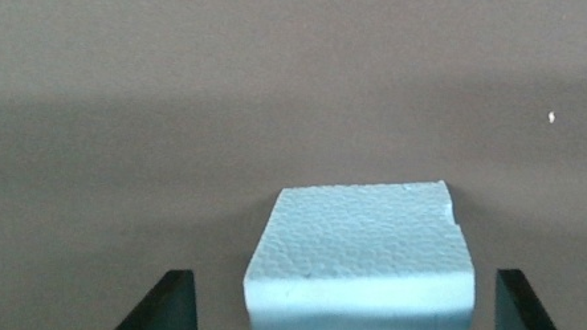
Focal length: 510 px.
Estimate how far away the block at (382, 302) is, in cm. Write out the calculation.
Physical size: about 5.5 cm
Edge pixels: (247, 302), (473, 302)
Size in pixels = 473 - 247 = 226 px
Depth = focal length * physical size / size in pixels = 510 * 5.5 / 226 = 12.4 cm
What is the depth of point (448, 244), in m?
0.139
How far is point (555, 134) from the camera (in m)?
0.180
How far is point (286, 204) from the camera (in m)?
0.169
